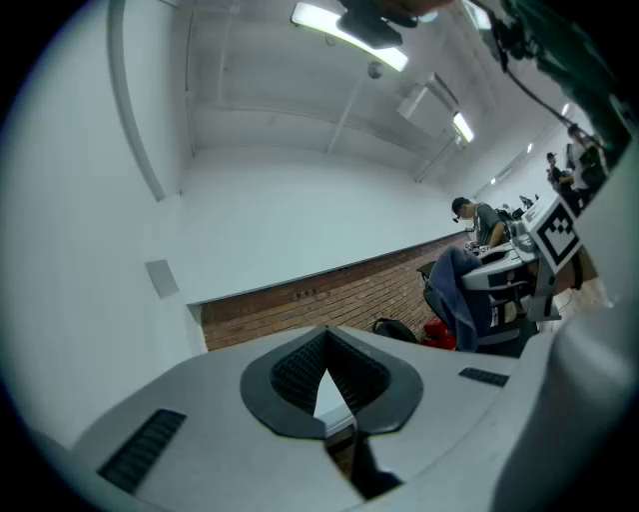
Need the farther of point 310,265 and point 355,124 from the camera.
Point 355,124
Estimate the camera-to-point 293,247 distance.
Approx. 44.7 inches
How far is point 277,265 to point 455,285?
Approx. 39.3 inches
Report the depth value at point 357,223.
Approx. 58.6 inches
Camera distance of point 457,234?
Approx. 104.2 inches
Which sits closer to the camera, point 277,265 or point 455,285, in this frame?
Point 455,285
